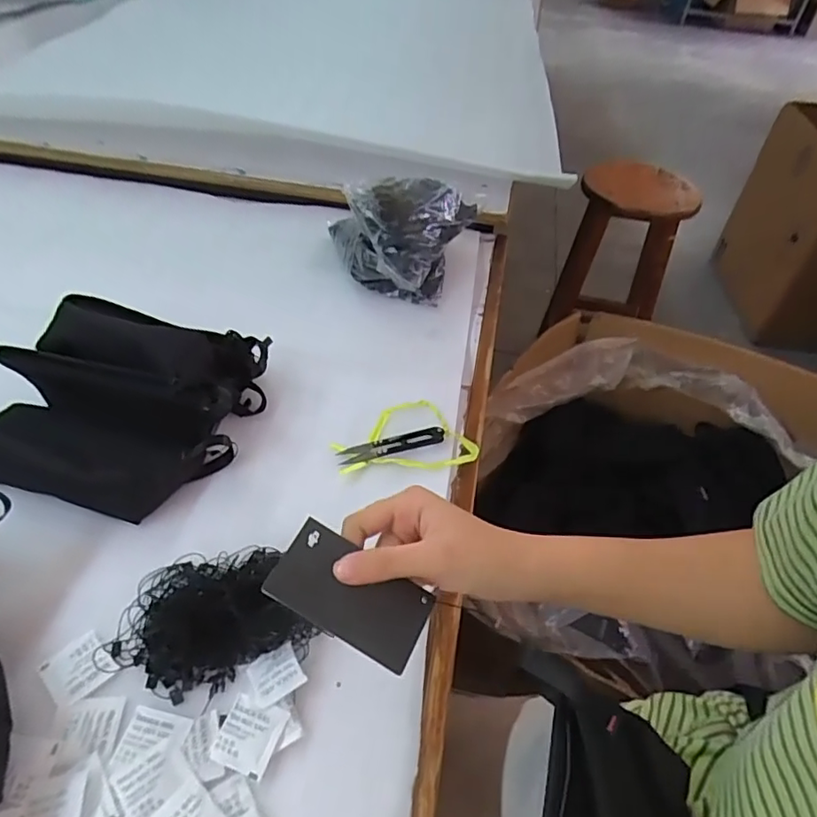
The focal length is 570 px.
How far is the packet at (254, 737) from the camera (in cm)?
36.4
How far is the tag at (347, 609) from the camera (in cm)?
32.3
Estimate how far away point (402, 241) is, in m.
0.642
